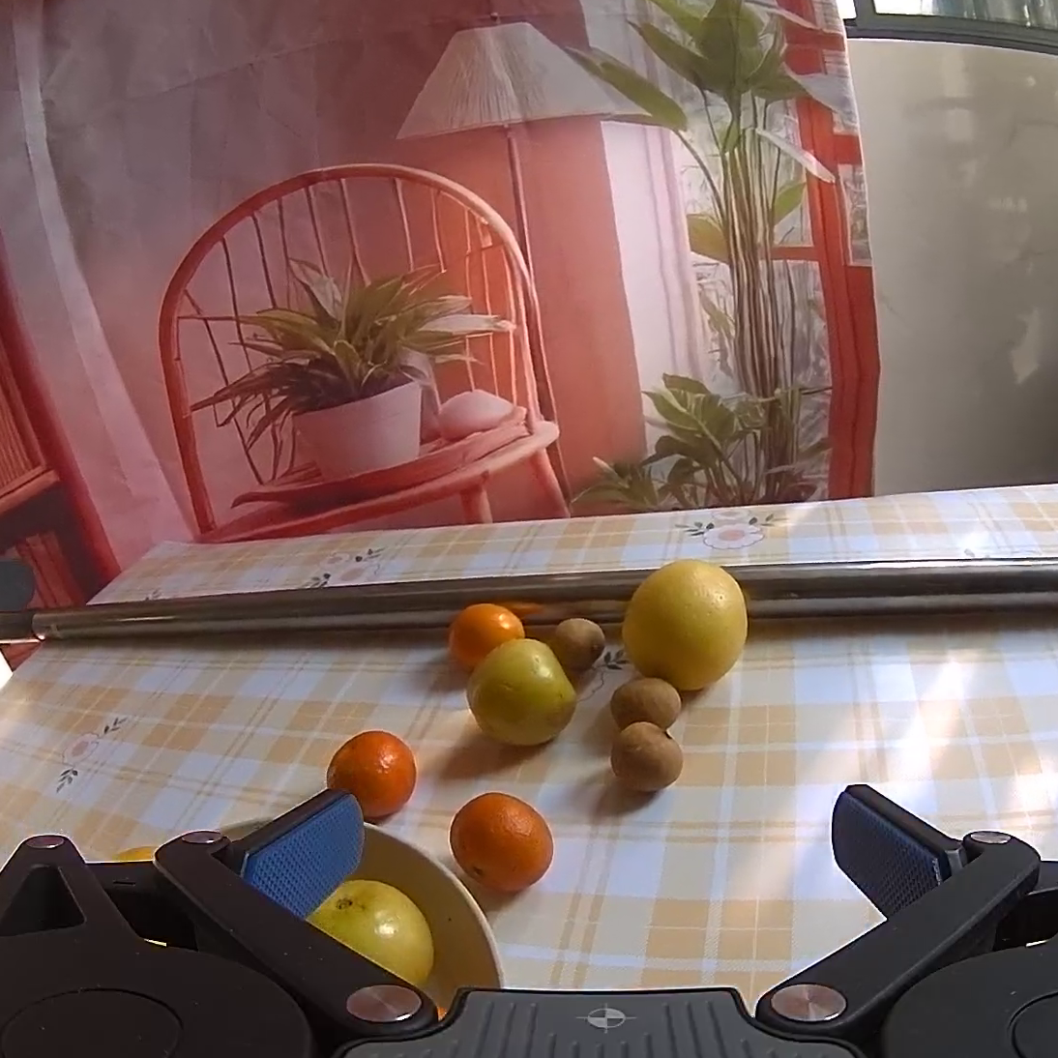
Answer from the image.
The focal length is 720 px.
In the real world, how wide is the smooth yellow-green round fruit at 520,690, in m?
0.044m.

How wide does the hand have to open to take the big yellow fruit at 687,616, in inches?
2.1in.

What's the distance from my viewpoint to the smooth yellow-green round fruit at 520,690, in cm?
29.8cm.

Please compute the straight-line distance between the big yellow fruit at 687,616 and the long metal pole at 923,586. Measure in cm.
12.5cm.

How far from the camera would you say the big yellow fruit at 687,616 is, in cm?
30.9cm.

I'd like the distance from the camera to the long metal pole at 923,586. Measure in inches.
13.1in.

